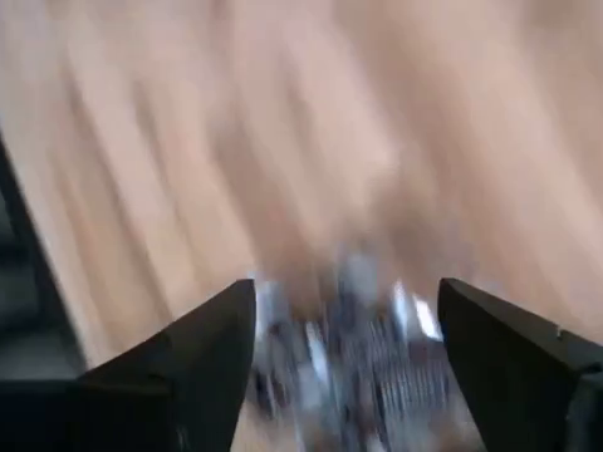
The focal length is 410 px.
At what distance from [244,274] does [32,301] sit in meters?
0.210

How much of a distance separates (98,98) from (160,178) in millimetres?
96

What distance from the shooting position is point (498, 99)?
280 millimetres

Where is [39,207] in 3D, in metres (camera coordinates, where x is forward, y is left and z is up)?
(0.377, 0.239, 0.017)

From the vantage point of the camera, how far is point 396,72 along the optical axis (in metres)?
0.298

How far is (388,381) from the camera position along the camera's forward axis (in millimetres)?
286

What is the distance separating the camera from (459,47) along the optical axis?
28.7 centimetres

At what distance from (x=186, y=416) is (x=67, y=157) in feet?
1.228

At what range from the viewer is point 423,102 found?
293 mm

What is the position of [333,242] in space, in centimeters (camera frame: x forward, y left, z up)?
(30.9, -2.5, -1.3)

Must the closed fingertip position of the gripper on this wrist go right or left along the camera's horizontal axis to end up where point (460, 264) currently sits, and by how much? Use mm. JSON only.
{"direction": "right", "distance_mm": 99}

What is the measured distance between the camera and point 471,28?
0.285 meters

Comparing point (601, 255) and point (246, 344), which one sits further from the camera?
point (601, 255)

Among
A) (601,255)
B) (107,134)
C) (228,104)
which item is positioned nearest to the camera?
(601,255)

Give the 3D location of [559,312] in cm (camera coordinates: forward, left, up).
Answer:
(26.9, -17.5, -5.8)

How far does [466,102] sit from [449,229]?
0.299ft

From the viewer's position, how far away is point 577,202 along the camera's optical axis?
0.267m

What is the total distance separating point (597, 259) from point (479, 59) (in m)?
0.159

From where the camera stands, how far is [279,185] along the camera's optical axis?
0.320 meters

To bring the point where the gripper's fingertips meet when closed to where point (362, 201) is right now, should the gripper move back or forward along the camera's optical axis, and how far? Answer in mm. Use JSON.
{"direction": "forward", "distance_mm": 195}

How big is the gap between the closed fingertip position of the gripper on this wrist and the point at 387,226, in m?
0.197

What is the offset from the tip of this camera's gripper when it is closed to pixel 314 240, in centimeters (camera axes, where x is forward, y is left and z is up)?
(20.4, 0.4, 0.8)

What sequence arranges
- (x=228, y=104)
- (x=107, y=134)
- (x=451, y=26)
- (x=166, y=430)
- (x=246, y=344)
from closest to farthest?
1. (x=166, y=430)
2. (x=246, y=344)
3. (x=451, y=26)
4. (x=228, y=104)
5. (x=107, y=134)

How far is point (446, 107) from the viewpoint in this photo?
28.9cm

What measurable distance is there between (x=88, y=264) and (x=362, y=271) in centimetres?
24.1

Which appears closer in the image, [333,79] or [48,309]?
[333,79]

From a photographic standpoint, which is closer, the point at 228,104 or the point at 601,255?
the point at 601,255
